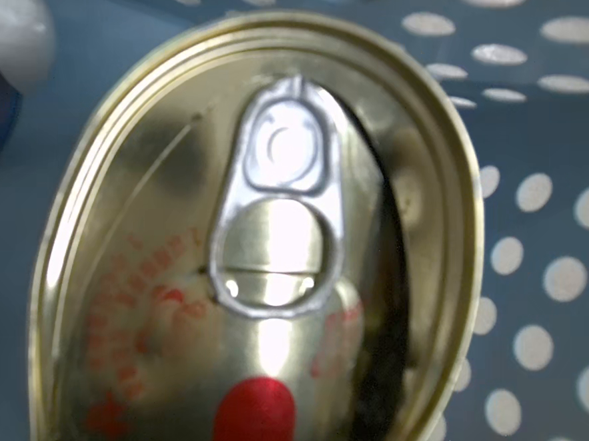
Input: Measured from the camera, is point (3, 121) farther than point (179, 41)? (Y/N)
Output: Y
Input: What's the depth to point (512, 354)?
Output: 11.0 centimetres
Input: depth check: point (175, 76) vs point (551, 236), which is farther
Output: point (551, 236)
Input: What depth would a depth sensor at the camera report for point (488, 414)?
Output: 11.0 centimetres
